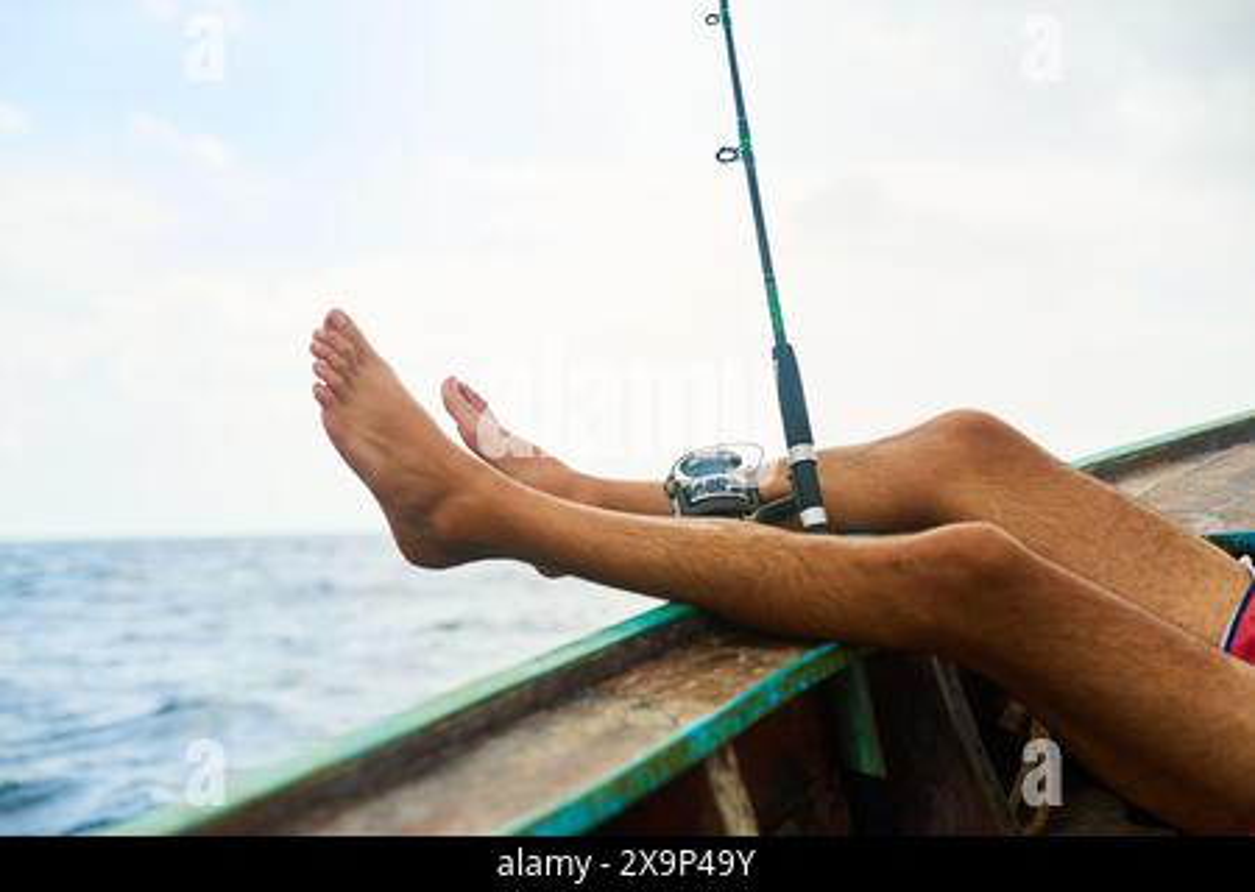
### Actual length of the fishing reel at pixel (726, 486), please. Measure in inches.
5.6

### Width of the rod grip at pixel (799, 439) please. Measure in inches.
1.0

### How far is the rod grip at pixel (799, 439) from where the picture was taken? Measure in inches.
45.5

